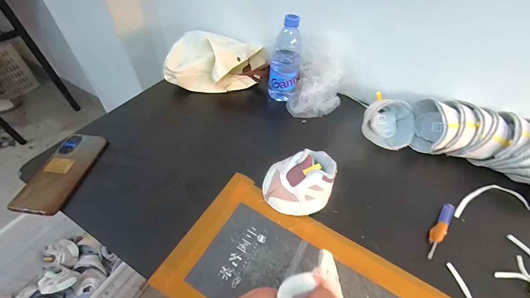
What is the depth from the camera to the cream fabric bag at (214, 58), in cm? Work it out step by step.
Edge pixels: (164, 60), (257, 83)
Physical size across the view: about 24.8 cm
Size in the image = sqrt((257 - 164)^2 + (83 - 60)^2) = 96 px
Focal length: about 230 px
Distance from the camera = focal length * physical size / size in the image = 230 * 24.8 / 96 = 59.4 cm
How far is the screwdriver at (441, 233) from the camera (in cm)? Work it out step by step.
Edge pixels: (454, 207), (427, 256)
Physical size across the view: about 9.6 cm
Size in the image = sqrt((454 - 427)^2 + (256 - 207)^2) = 56 px
Distance from the camera = focal length * physical size / size in the image = 230 * 9.6 / 56 = 39.4 cm
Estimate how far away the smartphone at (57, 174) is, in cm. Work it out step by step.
Edge pixels: (97, 135), (29, 213)
Physical size across the view: about 18.6 cm
Size in the image = sqrt((97 - 29)^2 + (213 - 135)^2) = 103 px
Distance from the camera = focal length * physical size / size in the image = 230 * 18.6 / 103 = 41.5 cm
